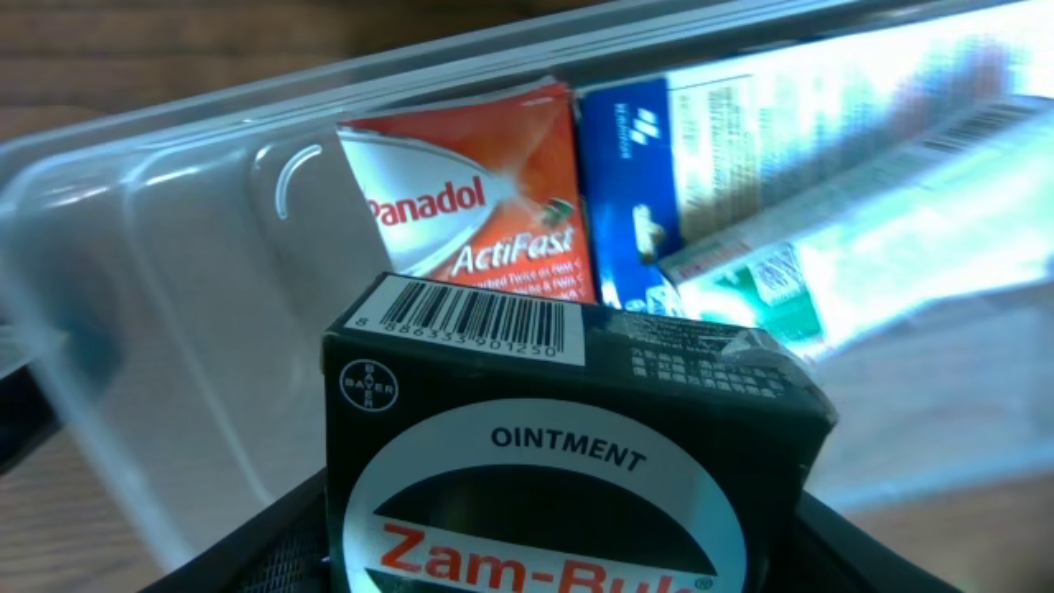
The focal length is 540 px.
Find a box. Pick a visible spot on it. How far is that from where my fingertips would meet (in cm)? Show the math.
Where the fingertips would meet: at (526, 487), depth: about 9.5 cm
Box: at (572, 443), depth: about 6.3 cm
Ahead = object depth - fingertip depth = 6.3 - 9.5 = -3.2 cm
Right of the fingertips: about 0.6 cm
Down from the fingertips: about -1.6 cm
Distance = sqrt(ahead^2 + right^2 + down^2) = sqrt((-3.2)^2 + 0.6^2 + (-1.6)^2) = 3.6 cm
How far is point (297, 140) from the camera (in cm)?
19.1
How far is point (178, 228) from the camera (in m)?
0.198
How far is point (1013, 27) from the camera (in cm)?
17.1
